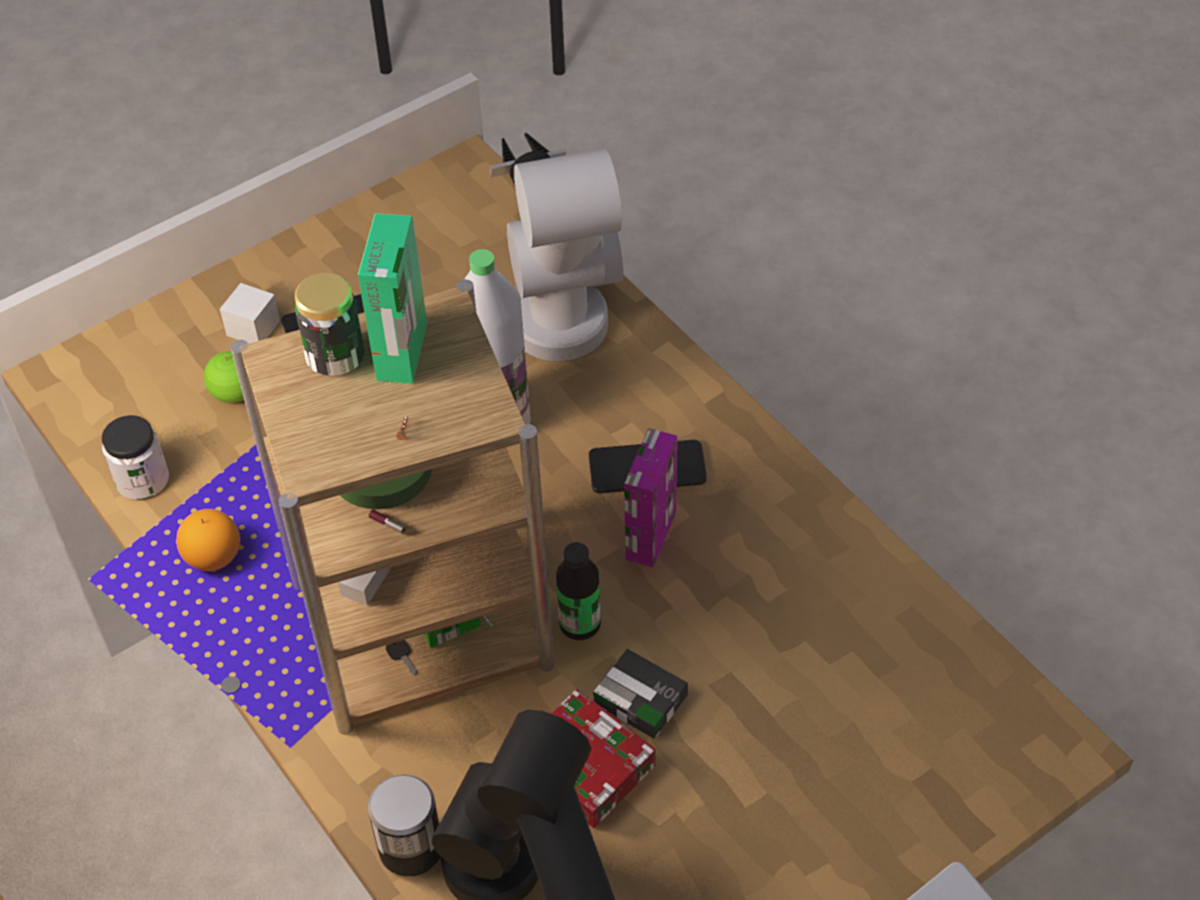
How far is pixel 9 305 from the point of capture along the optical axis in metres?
2.546

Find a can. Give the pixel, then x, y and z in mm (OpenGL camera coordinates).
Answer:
(404,824), at (-213, -407, -2038)

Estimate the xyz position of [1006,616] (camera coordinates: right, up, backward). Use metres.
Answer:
(0.691, -0.283, -3.184)

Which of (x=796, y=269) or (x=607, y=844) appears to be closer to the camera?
(x=607, y=844)

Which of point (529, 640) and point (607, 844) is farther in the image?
point (529, 640)

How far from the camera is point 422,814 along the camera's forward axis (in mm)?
2045

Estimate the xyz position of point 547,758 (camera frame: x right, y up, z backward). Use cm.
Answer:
(-5.2, -30.8, -186.7)

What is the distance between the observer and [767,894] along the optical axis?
209.6 centimetres

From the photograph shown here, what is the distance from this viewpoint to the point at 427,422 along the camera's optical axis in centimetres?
194.7

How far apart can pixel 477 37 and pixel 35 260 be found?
3.590 feet

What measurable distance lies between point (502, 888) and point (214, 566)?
22.90 inches

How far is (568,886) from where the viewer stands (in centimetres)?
185.8

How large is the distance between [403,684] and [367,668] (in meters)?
0.051

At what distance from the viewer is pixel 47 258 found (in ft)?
12.366

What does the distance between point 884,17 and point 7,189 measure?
6.357 ft

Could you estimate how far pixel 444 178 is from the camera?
2834 millimetres

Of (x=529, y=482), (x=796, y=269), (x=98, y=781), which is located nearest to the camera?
(x=529, y=482)

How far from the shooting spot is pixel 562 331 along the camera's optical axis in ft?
8.484
